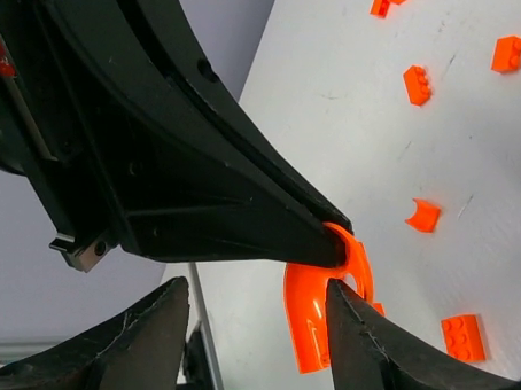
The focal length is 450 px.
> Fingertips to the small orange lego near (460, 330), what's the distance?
Distance is 0.140 m.
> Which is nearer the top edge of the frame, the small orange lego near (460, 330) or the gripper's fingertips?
The gripper's fingertips are nearer the top of the frame than the small orange lego near (460, 330).
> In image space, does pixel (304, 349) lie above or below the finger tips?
Pixel (304, 349) appears below the finger tips in the picture.
